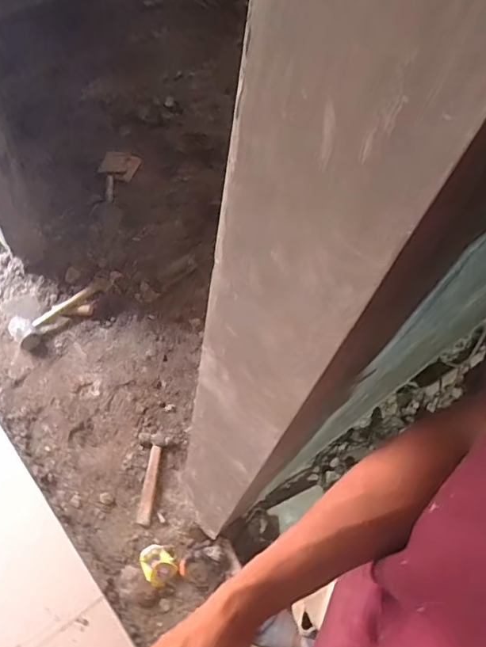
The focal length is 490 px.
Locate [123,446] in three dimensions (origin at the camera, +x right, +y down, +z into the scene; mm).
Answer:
(-352, 361, 1392)

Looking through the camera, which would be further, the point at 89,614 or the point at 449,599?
the point at 89,614

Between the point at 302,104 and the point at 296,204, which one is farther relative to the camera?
the point at 296,204

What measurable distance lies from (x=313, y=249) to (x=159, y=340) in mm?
1323

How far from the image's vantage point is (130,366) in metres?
1.533

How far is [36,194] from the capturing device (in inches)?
69.07

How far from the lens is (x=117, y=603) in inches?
46.00

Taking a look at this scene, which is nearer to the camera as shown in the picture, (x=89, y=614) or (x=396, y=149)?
(x=396, y=149)

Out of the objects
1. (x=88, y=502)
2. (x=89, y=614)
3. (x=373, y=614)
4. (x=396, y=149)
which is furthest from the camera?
(x=88, y=502)

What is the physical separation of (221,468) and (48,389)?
35.15 inches

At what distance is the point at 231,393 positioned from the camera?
22.02 inches

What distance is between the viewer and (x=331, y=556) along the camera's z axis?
15.24 inches

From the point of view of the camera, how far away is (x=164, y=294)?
66.90 inches

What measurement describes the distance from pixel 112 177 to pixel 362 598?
1.840 metres

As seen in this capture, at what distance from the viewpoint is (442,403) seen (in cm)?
165.5

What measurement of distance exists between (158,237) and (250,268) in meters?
1.556

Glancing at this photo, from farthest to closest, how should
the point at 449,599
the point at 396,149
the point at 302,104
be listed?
the point at 449,599
the point at 302,104
the point at 396,149

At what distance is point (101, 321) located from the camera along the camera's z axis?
1.599 meters

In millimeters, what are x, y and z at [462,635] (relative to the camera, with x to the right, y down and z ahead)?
(117, 168, 269)

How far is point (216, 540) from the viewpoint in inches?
49.86

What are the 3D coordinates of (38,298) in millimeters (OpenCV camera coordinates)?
(-686, -84, 1594)

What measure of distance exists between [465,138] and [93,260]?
5.506 feet

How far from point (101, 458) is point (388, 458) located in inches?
44.65
